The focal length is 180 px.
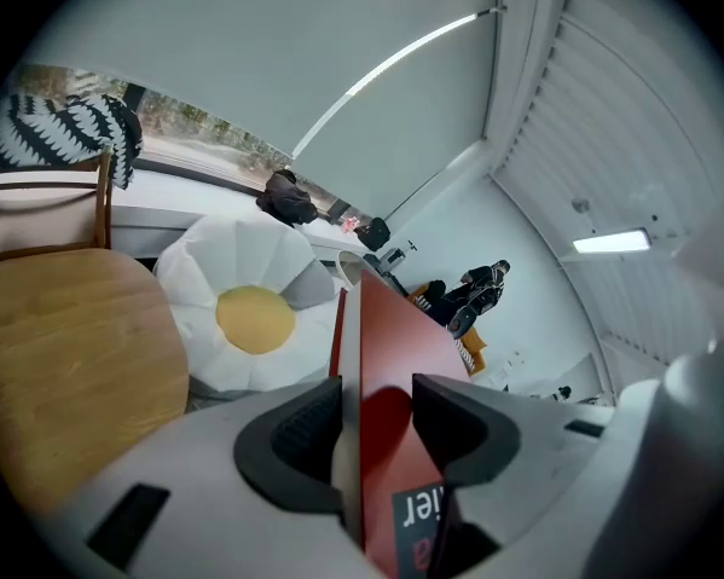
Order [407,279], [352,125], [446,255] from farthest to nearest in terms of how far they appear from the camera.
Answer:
[407,279]
[446,255]
[352,125]

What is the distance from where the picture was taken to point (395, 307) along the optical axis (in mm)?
144

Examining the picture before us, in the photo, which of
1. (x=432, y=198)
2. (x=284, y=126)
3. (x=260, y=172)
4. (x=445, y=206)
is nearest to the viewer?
(x=284, y=126)

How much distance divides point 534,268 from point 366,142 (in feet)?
10.95

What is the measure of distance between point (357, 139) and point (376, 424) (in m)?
1.43

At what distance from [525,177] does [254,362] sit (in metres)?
3.76

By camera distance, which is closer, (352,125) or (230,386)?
(230,386)

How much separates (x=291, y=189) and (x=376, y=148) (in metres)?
0.71

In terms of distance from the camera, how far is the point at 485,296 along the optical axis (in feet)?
6.08

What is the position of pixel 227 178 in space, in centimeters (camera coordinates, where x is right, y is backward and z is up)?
(-78.7, -83.2, 64.0)

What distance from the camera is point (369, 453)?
0.246ft

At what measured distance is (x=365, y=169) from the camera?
1.34 m

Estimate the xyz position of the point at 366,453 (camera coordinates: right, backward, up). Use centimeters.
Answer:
(0.1, -7.4, -8.4)

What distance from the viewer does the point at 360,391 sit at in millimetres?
95

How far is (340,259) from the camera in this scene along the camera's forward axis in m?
1.36

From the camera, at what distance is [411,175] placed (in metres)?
1.80

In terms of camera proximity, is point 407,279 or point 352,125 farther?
point 407,279

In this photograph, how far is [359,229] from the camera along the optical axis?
87.60 inches

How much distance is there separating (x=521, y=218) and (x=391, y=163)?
2.70 m

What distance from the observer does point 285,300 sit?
0.98 metres

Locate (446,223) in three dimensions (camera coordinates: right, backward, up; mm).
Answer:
(1514, -2972, 1204)

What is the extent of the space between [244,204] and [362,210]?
1256 mm

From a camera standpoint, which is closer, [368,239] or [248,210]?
[248,210]
